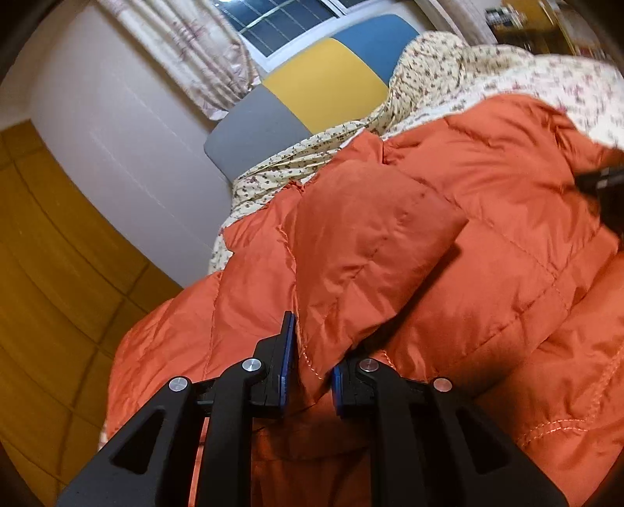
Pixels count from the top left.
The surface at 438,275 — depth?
roughly 8.5 cm
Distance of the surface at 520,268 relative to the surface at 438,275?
roughly 3.5 cm
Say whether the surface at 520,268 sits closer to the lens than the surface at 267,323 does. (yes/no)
yes
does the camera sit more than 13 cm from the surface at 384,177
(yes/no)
no
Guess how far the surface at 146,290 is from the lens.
roughly 130.3 cm
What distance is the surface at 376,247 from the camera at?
roughly 8.1 cm
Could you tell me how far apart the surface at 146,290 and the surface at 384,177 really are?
roughly 165.9 cm
